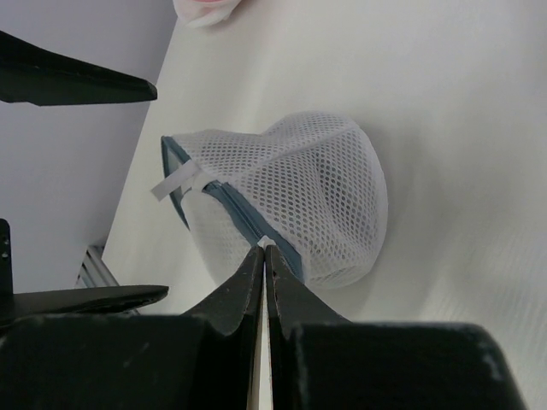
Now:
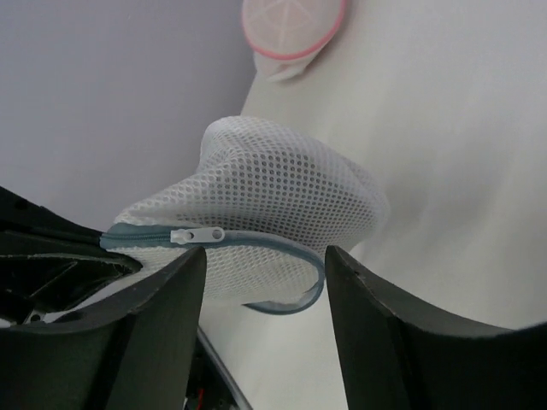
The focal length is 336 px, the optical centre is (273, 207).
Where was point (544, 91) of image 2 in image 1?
[478, 53]
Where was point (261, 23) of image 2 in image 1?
out of view
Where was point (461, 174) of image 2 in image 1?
[394, 141]
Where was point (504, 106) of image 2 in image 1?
[439, 67]
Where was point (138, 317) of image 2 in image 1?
on the gripper
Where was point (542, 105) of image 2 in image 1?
[475, 68]
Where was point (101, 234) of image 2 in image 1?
moved
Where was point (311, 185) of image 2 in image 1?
moved
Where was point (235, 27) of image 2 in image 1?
out of view
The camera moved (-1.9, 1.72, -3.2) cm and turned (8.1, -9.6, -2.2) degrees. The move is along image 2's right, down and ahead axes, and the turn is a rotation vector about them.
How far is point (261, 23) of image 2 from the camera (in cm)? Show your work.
In image 1: out of view, so can't triangulate
Depth ≈ 49.5 cm
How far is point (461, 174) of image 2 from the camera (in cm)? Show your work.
In image 1: (394, 141)
Lens distortion: small
Corrected for the turn = (394, 141) rotated by (-8.1, 9.6, 2.2) degrees = (461, 192)
Shift in y = 192 − 174 = 18 px
Pixels from centre = 192 − 207 = -15 px
Depth = (focal length × move down − pixels from centre × move ahead) ÷ shift = (336 × 1.72 − (-15) × (-3.2)) ÷ 18 = (577.92 − 48) ÷ 18 = 529.92 ÷ 18 = 29.4 cm
